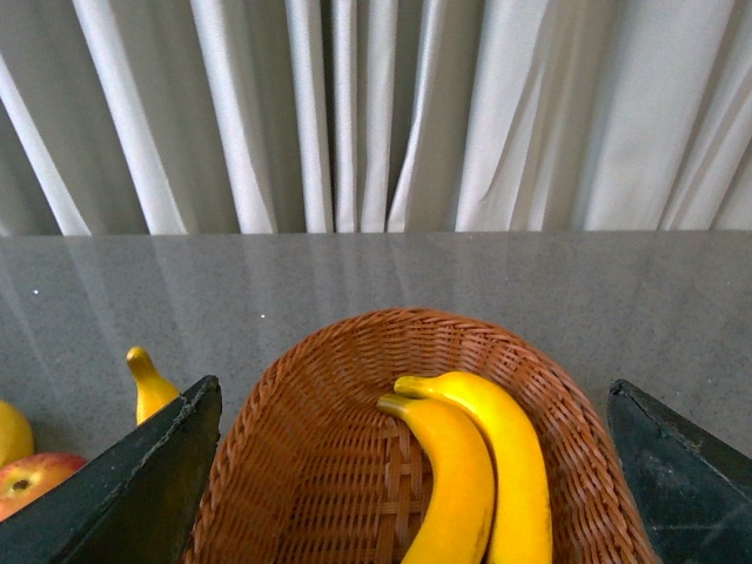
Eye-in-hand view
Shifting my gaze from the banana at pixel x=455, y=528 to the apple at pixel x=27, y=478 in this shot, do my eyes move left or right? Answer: left
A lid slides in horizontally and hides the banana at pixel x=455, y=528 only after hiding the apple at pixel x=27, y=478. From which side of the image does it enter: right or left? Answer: left
